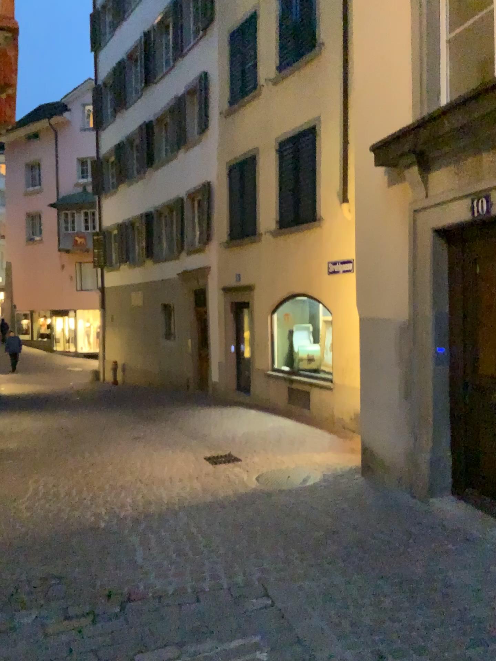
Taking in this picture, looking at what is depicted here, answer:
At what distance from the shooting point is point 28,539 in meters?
4.09

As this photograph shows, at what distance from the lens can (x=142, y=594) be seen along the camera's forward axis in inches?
126

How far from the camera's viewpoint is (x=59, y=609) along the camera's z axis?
3045 mm

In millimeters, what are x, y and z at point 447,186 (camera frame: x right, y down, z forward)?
(1600, -1099, 4406)

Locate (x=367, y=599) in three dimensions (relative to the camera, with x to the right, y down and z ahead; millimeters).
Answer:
(659, 1517, 3027)

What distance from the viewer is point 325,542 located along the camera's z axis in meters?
3.87

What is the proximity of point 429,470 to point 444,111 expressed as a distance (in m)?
2.95

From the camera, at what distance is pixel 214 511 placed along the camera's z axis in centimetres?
460

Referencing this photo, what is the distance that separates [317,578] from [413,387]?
2.14 metres

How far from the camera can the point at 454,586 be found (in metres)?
3.13

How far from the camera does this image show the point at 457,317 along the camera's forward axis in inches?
183

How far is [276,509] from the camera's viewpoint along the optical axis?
4621mm

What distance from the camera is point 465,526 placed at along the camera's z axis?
407 centimetres

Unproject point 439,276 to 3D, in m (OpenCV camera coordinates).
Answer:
(1.63, -0.40, 4.68)
